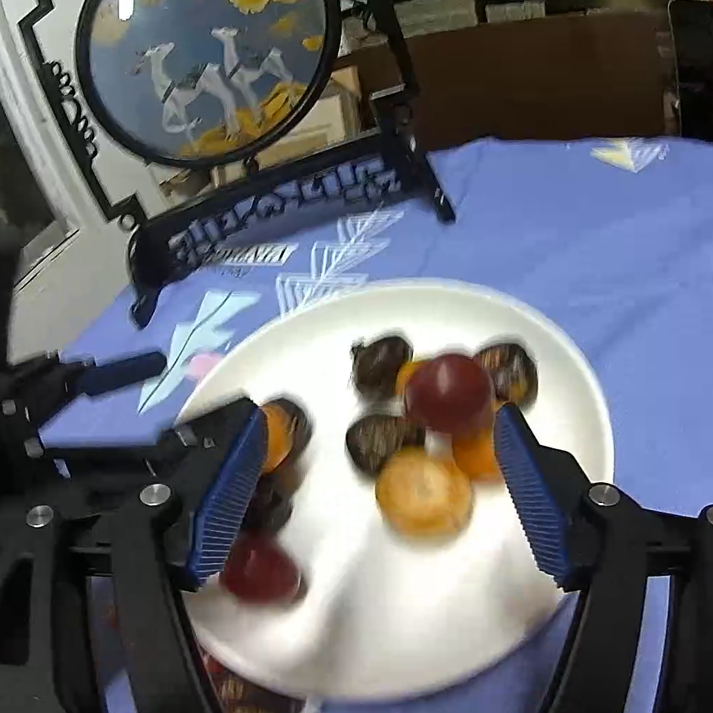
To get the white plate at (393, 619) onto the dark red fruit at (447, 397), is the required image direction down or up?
up

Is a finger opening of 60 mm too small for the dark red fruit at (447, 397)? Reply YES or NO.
NO

